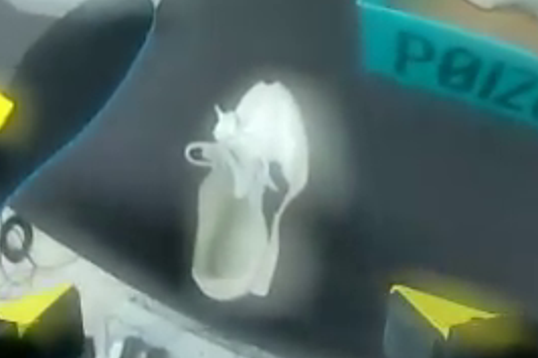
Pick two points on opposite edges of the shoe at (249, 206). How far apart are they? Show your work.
Physical span ≈ 25.9 cm
Opposite edges: (244, 96), (254, 294)
Span in pixels = sqrt((254 - 244)^2 + (294 - 96)^2) = 198 px
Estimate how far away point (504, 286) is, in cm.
44.1
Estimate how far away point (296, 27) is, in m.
0.641
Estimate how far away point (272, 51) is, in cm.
63.9
